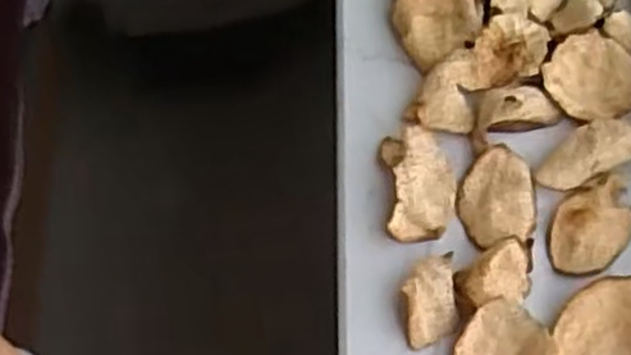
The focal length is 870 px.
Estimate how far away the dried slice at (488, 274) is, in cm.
39.0
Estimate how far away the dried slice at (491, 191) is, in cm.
40.6
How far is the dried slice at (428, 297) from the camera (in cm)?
38.9
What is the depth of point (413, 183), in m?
0.397
